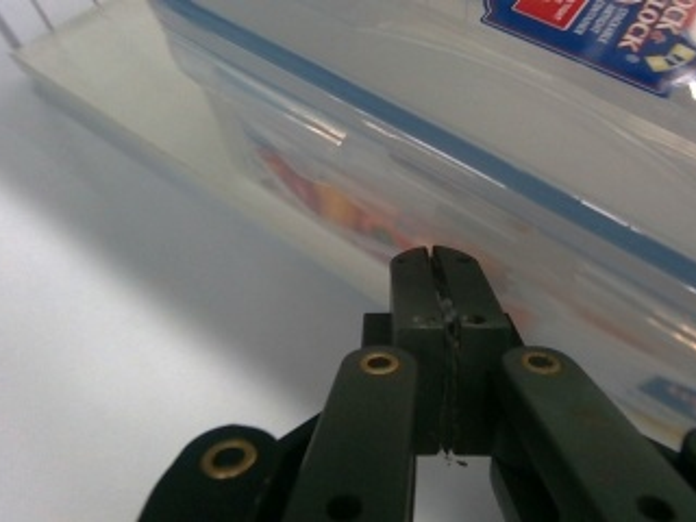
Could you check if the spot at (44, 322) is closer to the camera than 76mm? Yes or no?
No.
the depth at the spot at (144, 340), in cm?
I'd estimate 15.9cm.
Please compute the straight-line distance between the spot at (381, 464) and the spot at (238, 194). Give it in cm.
That's roughly 14.7cm.
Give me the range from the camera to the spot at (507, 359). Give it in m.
Around 0.071m.
